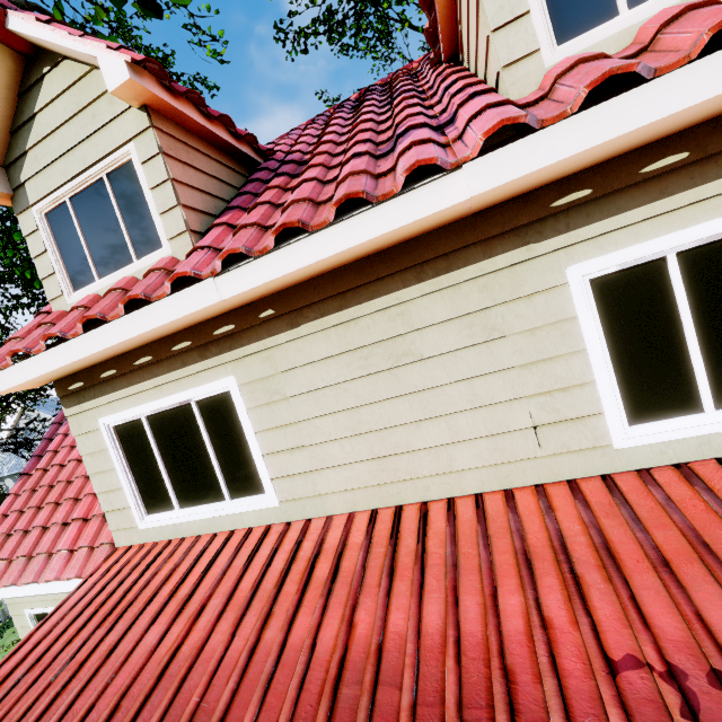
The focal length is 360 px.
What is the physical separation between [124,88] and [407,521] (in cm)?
446

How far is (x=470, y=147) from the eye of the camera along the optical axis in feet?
7.28

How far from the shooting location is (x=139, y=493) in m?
4.29

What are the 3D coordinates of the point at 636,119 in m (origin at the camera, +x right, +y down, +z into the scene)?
(1.50, -1.31, 1.96)

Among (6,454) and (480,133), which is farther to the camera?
(6,454)

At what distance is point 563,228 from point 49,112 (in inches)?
198

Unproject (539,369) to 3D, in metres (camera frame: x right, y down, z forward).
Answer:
(1.37, 0.06, 2.76)

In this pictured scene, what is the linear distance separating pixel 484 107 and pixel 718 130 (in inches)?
56.2

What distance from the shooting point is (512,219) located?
8.68ft

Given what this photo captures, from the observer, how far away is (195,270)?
2893mm

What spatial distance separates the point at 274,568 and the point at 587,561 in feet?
7.86

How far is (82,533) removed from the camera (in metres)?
5.98

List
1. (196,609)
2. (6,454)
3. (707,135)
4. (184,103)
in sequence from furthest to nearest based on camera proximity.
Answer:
(6,454)
(184,103)
(196,609)
(707,135)

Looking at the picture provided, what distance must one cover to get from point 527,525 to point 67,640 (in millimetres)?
4111

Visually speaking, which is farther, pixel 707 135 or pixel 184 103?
pixel 184 103

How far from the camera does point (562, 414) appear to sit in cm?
276

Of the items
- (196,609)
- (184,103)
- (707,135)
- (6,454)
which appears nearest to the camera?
(707,135)

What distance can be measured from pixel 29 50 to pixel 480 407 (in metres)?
5.53

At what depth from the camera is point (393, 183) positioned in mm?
2436

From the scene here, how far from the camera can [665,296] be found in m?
2.50

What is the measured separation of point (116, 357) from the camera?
13.1 ft

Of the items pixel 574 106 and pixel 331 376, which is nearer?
pixel 574 106

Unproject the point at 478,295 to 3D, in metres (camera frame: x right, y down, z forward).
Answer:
(0.91, -0.51, 2.80)
